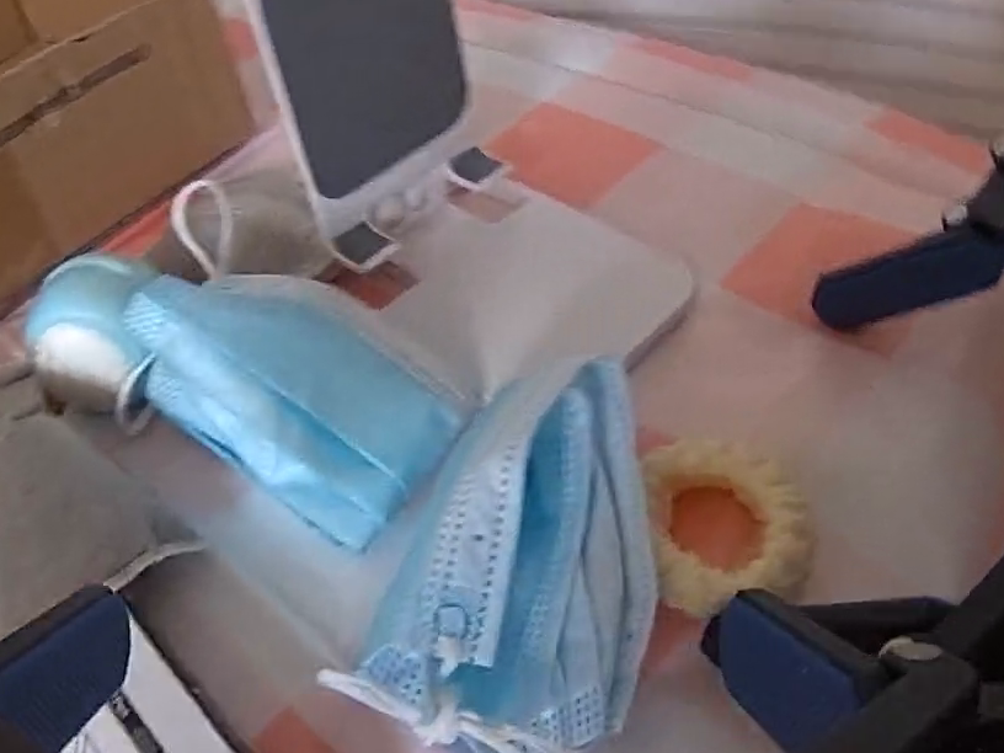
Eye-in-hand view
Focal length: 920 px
[request] Would the grey fabric pouch have a bigger row number than the blue face mask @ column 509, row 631 in an image array where row 0 is the top?
[reply] no
[request] Suppose the blue face mask and the grey fabric pouch trade spots. Would the blue face mask then be the one farther left in the image?
[reply] yes
[request] If you nudge a selection box from the blue face mask to the grey fabric pouch on this image using arrow keys, do you press left or right?
[reply] left
[request] If a gradient fades the image to black at its bottom edge, which of the grey fabric pouch or the blue face mask would be dimmed more?
[reply] the blue face mask
